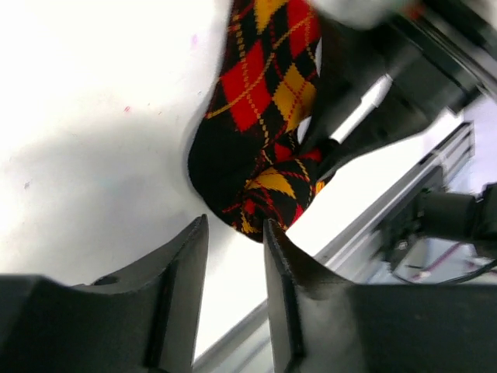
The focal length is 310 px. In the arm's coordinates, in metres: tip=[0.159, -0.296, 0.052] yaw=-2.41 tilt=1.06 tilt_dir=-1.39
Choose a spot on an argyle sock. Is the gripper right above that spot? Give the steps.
Argyle sock: pixel (249, 172)
Where the gripper would land: (189, 215)
Gap right in the image ≈ 0.033 m
Gap up in the image ≈ 0.025 m
Image right, in the arm's axes = (cos(yaw), sin(yaw)) = (cos(-2.41), sin(-2.41)) = (-0.744, -0.668)
Image up, in the arm's axes = (-sin(yaw), cos(yaw)) = (0.668, -0.744)
Move = gap right * image right + gap up * image up = 0.033 * (-0.744, -0.668) + 0.025 * (0.668, -0.744) = (-0.008, -0.041) m
Target = tip + move = (0.159, -0.296) + (-0.008, -0.041) = (0.151, -0.337) m
Distance to move = sqrt((-0.008)^2 + (-0.041)^2) = 0.042 m
Lined up (within 0.02 m)? 0.042 >= 0.02, so no
